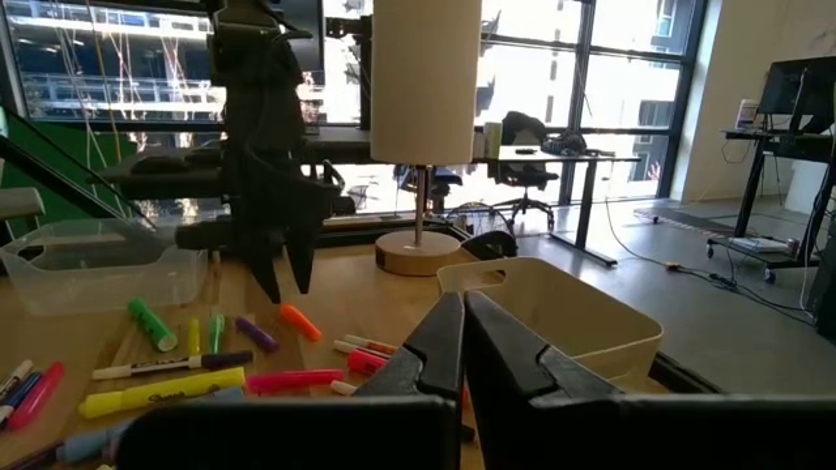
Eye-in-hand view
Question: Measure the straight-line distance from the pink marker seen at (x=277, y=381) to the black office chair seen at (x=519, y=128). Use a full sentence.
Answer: As the crow flies, the pink marker seen at (x=277, y=381) to the black office chair seen at (x=519, y=128) is 2616 millimetres.

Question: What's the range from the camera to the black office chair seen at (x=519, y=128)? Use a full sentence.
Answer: The camera is separated from the black office chair seen at (x=519, y=128) by 2750 millimetres.

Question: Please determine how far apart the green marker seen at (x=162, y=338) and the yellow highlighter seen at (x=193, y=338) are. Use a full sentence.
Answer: Measured point to point, the green marker seen at (x=162, y=338) and the yellow highlighter seen at (x=193, y=338) are 29 millimetres apart.

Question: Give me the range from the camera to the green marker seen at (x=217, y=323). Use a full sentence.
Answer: From where the picture was taken, the green marker seen at (x=217, y=323) is about 473 millimetres away.

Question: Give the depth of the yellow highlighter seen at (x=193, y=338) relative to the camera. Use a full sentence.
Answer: From the viewpoint of this photo, the yellow highlighter seen at (x=193, y=338) is 444 millimetres away.

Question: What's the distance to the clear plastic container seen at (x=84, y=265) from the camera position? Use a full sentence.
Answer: The z-distance from the camera to the clear plastic container seen at (x=84, y=265) is 595 millimetres.

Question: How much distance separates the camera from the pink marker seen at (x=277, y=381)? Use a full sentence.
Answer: The pink marker seen at (x=277, y=381) has a depth from the camera of 382 millimetres.

